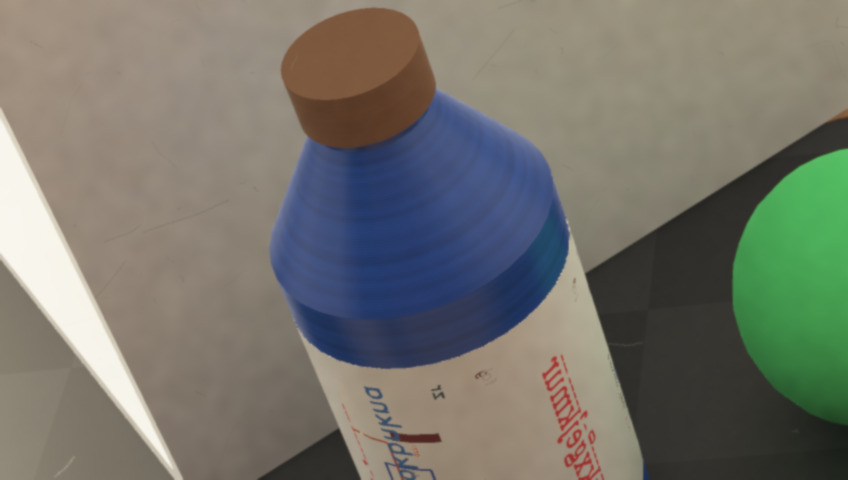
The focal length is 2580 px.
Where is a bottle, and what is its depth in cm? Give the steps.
Location: (437, 275)
Opposite edges: (291, 311), (567, 223)
Size in the image = √((567 − 291)² + (311 − 223)²) = 290 px
Physical size ≈ 6.3 cm
Distance = focal length × physical size / size in the image = 2580 × 6.3 / 290 = 56.0 cm
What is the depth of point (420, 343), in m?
0.544
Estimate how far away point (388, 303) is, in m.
0.539
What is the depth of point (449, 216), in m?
0.537
